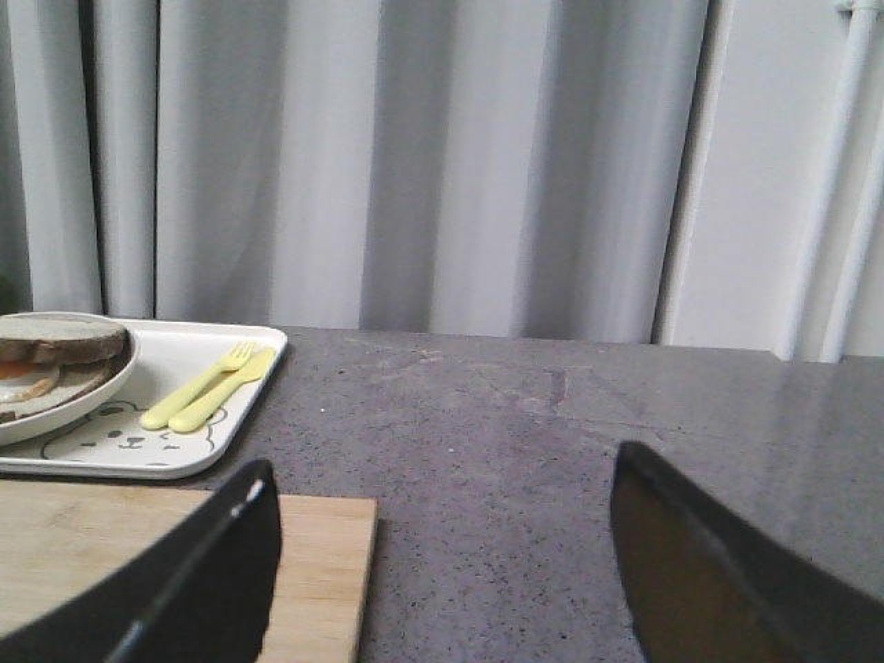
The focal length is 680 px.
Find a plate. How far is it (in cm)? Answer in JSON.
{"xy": [47, 420], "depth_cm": 46.9}
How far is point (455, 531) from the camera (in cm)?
41.7
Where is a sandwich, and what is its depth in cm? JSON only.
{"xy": [60, 358], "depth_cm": 49.7}
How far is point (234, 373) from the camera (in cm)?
59.8
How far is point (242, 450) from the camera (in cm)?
49.1
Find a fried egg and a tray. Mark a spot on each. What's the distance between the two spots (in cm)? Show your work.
Fried egg: at (25, 380), depth ≈ 50.3 cm
Tray: at (105, 442), depth ≈ 48.7 cm
Difference in the image plane ≈ 7.9 cm
Depth difference = 50.3 − 48.7 = 1.6 cm
Straight-line distance = √(difference in the image plane² + depth difference²) = √(7.9² + 1.6²) = 8.1 cm
